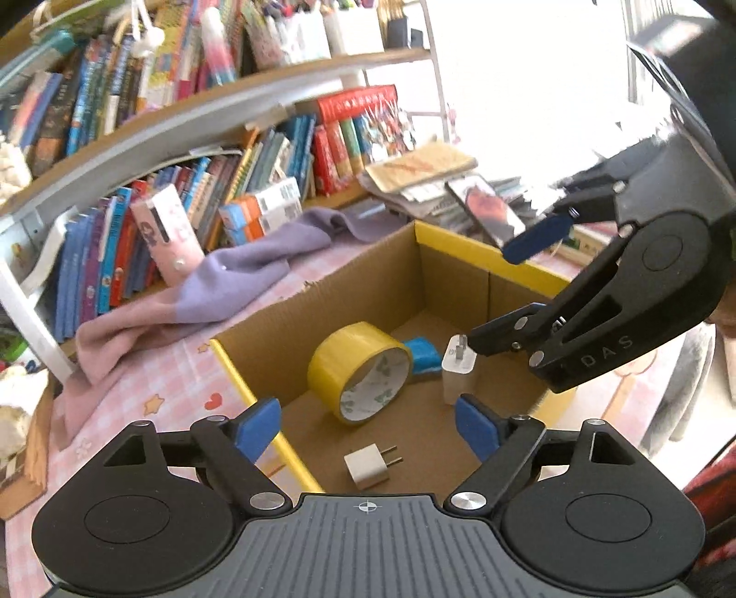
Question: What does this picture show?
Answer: A black gripper with blue fingertips is held over an open cardboard box containing a roll of yellow tape and white plug adapters, on a desk with bookshelves behind it.

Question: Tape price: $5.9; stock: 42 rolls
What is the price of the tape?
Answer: The tape costs $5.9.

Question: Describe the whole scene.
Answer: A cardboard box with yellow edges sits on a pink checked table covering, holding a roll of tape, two white plug adapters and a small blue item. Behind it are a lilac-and-pink cloth and shelves packed with books and pen holders. Black grippers with blue fingertips are visible at the bottom and on the right.

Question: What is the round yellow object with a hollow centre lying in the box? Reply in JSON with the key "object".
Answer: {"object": "roll of tape"}

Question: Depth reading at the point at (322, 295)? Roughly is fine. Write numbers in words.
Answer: Thirteen inches.

